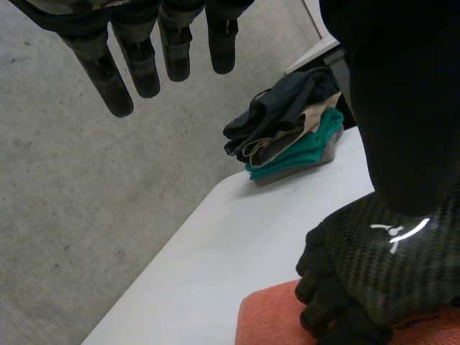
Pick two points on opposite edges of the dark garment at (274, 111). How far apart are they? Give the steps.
True size: about 28.5 cm
Edge pixels: (225, 146), (331, 73)
Size in pixels = sqrt((331 - 225)^2 + (146 - 73)^2) = 129 px
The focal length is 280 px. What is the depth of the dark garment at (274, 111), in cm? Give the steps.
Distance = focal length * true size / size in pixels = 280 * 28.5 / 129 = 61.9 cm
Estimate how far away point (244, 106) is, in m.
1.261
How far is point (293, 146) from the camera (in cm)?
60.1
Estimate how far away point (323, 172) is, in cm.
58.1
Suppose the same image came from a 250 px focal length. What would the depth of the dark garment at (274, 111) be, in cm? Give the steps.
Distance = focal length * true size / size in pixels = 250 * 28.5 / 129 = 55.2 cm
